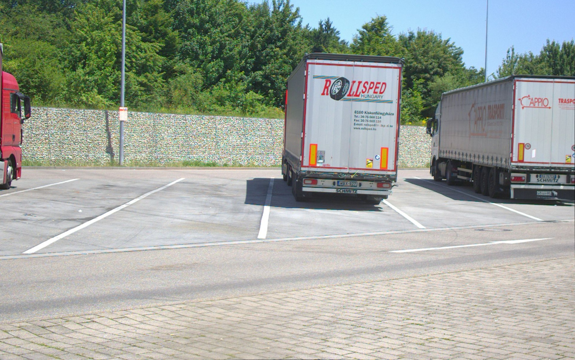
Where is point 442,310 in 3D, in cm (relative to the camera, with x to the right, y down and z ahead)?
(143, 122, 936)

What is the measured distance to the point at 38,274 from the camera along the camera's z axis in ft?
42.0

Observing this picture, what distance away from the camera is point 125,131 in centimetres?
4875

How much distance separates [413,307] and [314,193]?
19.5 meters

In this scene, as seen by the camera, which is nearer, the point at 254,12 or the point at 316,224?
the point at 316,224

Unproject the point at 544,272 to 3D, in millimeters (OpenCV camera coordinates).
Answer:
(3170, 1167, 12555)

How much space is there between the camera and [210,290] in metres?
11.3

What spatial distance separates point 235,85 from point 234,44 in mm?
2357

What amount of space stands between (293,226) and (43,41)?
3101 cm

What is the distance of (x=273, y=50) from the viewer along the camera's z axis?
59.8 metres

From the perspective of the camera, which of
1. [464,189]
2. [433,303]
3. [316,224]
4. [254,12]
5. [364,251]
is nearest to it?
[433,303]

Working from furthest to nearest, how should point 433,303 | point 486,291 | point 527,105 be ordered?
point 527,105 → point 486,291 → point 433,303

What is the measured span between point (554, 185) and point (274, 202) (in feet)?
31.2

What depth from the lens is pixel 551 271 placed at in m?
12.8

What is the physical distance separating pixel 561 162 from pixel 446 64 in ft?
130

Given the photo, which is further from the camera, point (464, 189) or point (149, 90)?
point (149, 90)

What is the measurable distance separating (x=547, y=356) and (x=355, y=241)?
11.2 m

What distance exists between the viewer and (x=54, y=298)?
10.7 metres

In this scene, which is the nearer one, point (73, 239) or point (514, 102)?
point (73, 239)

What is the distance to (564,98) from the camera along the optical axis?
31856mm

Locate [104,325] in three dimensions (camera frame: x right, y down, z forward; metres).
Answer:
(-1.43, 1.17, 8.12)

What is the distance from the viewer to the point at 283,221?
895 inches

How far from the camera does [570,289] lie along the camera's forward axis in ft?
36.3
